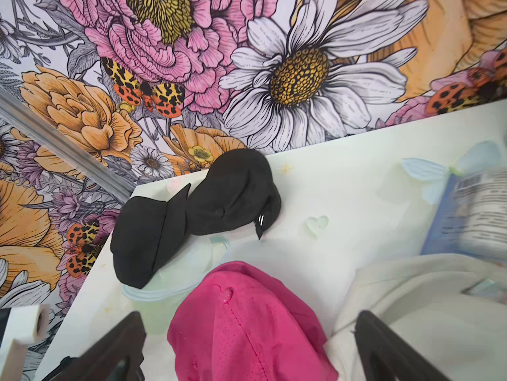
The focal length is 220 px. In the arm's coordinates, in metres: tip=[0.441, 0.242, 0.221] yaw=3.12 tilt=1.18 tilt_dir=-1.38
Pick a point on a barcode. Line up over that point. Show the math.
Barcode: pixel (469, 181)
Where the gripper would land: (333, 353)
Offset right in the image ~ 0.188 m
Offset up in the image ~ 0.154 m
Image right, in the arm's axes = (cos(yaw), sin(yaw)) = (cos(3.12), sin(3.12)) = (-1.000, 0.022)
Image up, in the arm's axes = (-sin(yaw), cos(yaw)) = (-0.022, -1.000)
Move = offset right * image right + offset up * image up = 0.188 * (-1.000, 0.022) + 0.154 * (-0.022, -1.000) = (-0.191, -0.150) m
Target = tip + move = (0.441, 0.242) + (-0.191, -0.150) = (0.250, 0.092) m
Distance to move = sqrt((-0.191)**2 + (-0.150)**2) = 0.243 m
Lined up before the move (within 0.02 m)? 0.243 >= 0.02, so no
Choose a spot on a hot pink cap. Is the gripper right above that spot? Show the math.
Hot pink cap: pixel (245, 332)
Where the gripper would land: (333, 353)
Offset right in the image ~ -0.089 m
Offset up in the image ~ 0.020 m
Image right, in the arm's axes = (cos(yaw), sin(yaw)) = (cos(3.12), sin(3.12)) = (-1.000, 0.022)
Image up, in the arm's axes = (-sin(yaw), cos(yaw)) = (-0.022, -1.000)
Move = offset right * image right + offset up * image up = -0.089 * (-1.000, 0.022) + 0.020 * (-0.022, -1.000) = (0.089, -0.022) m
Target = tip + move = (0.441, 0.242) + (0.089, -0.022) = (0.530, 0.220) m
Distance to move = sqrt(0.089**2 + (-0.022)**2) = 0.092 m
Lined up (within 0.02 m)? 0.092 >= 0.02, so no
